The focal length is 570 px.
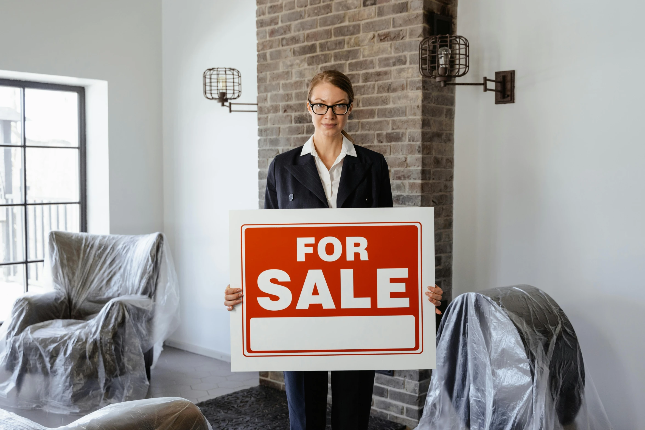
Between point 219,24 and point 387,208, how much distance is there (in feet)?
9.60

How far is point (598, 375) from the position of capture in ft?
8.54

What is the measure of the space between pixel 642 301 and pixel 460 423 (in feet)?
3.11

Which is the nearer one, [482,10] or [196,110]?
[482,10]

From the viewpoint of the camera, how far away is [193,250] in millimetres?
4414

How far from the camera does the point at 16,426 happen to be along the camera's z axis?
1.12 meters

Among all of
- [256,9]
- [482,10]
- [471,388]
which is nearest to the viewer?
[471,388]

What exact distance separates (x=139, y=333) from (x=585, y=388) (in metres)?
2.41

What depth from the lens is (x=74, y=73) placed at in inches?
160

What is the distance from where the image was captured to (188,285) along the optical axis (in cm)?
448

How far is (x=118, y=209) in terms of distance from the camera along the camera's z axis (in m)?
4.36

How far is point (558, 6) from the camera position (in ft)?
8.65

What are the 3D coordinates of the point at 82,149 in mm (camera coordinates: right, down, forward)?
(-1861, -507, 4438)

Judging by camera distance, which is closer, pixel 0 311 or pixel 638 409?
pixel 638 409

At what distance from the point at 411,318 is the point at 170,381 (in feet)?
8.43

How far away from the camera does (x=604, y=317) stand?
2.57 meters

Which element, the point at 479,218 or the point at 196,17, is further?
the point at 196,17

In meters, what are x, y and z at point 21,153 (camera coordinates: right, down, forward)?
(-2.16, -0.44, 4.11)

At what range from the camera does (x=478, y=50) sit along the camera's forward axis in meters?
2.92

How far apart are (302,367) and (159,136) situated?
11.0ft

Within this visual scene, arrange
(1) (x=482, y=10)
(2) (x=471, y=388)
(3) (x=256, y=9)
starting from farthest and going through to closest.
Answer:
(3) (x=256, y=9) → (1) (x=482, y=10) → (2) (x=471, y=388)

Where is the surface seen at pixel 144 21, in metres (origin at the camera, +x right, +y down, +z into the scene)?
(-1.38, -1.50, 4.44)

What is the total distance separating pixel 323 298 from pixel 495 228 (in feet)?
5.07
